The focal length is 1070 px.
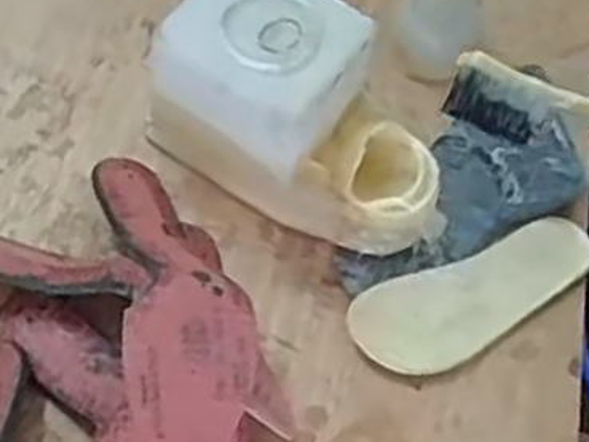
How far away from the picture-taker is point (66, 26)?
812 millimetres

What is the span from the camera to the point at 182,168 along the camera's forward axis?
0.764 meters

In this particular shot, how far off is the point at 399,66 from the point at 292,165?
176mm

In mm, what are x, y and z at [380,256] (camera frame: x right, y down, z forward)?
(58, 24, 746)

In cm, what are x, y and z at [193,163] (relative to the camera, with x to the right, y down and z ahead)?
(-7.3, -4.1, 76.2)

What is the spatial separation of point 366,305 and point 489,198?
127mm

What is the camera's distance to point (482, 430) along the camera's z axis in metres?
0.708

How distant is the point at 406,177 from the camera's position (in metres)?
0.747

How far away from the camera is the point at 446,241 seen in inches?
30.31

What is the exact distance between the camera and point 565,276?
75.4 centimetres

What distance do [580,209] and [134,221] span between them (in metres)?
0.316

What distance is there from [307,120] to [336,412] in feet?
0.614

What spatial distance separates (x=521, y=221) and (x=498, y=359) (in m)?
0.106

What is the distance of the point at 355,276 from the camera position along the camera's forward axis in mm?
742

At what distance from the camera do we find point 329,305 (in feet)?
2.419

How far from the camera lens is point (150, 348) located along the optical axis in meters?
0.606

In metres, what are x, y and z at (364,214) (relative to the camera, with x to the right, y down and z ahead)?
(0.046, -0.005, 0.721)
